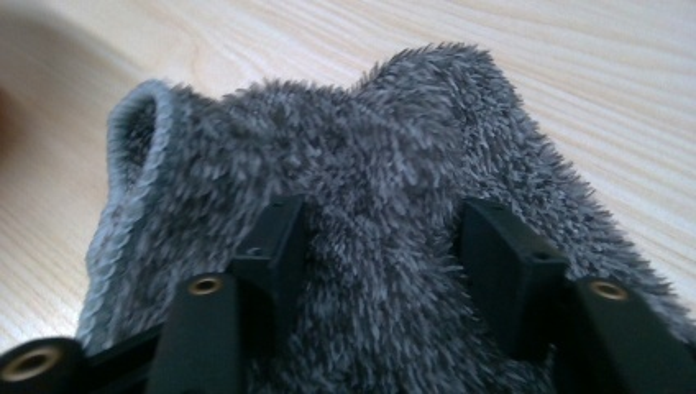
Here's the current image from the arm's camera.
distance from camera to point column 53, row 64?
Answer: 15.1 cm.
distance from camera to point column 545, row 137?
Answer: 13.4 cm.
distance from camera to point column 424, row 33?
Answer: 16.1 cm.
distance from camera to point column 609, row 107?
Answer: 14.2 cm.
